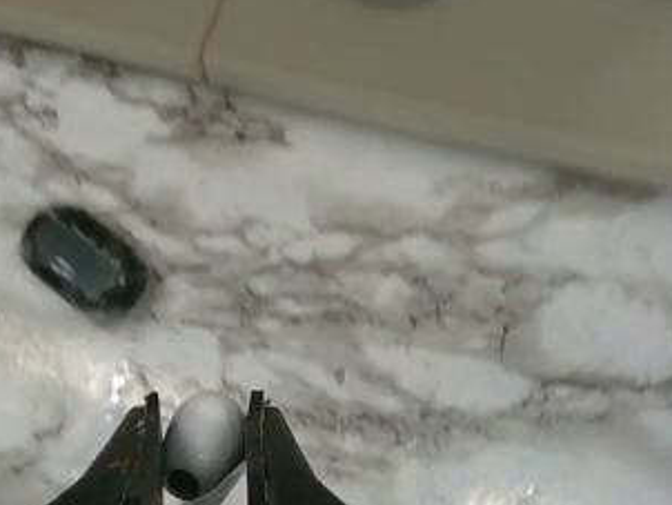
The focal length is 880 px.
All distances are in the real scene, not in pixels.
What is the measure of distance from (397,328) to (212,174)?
0.391 feet

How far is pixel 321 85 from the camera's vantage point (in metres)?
0.42

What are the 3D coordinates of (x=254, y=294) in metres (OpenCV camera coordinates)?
(-0.039, 0.020, 0.415)

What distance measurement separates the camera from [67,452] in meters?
0.39

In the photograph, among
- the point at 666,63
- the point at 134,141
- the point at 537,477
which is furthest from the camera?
the point at 134,141

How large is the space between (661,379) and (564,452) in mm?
55

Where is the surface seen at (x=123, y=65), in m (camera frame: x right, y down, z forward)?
(-0.112, -0.098, 0.457)

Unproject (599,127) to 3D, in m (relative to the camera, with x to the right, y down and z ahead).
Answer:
(0.116, -0.055, 0.406)

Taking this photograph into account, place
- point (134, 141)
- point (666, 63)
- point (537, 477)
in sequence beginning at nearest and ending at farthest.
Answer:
point (537, 477) → point (666, 63) → point (134, 141)

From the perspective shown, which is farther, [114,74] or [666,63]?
[114,74]

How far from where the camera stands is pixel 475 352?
0.41 m

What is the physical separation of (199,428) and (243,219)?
0.29 meters

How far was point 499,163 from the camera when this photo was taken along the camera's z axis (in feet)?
1.43

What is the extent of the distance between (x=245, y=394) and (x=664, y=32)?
0.830ft

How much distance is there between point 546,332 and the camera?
408 mm

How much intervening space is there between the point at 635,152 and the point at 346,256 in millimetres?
135

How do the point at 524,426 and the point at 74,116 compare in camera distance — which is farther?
the point at 74,116

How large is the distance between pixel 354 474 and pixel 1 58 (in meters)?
0.29

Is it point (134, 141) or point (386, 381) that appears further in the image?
point (134, 141)

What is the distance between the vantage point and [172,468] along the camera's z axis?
0.446 feet

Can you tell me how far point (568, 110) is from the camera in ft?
1.34

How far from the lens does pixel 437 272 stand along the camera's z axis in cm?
41.8

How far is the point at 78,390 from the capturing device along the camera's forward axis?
40.1 cm
